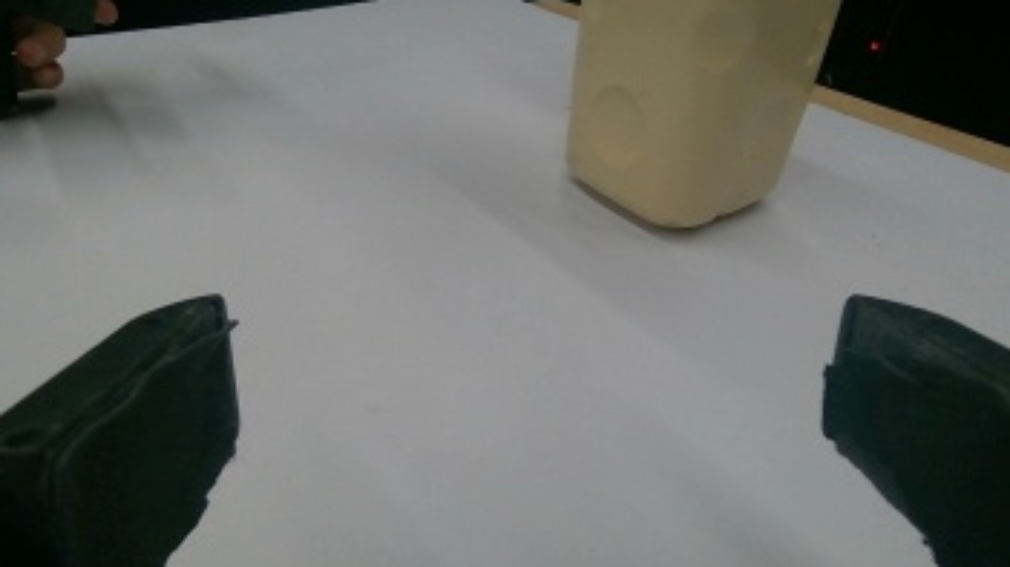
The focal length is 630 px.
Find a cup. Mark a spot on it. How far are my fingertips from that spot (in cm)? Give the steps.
Where the fingertips would meet: at (525, 324), depth ≈ 11.2 cm
Cup: at (703, 67), depth ≈ 22.6 cm
Ahead = object depth − fingertip depth = 22.6 − 11.2 = 11.4 cm
Right of the fingertips ≈ 7.4 cm
Down from the fingertips ≈ -8.5 cm
Total distance = √(ahead² + right² + down²) = √(11.4² + 7.4² + (-8.5)²) = 16.0 cm
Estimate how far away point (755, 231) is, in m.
0.279
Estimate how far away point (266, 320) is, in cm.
22.3
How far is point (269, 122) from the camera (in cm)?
36.1
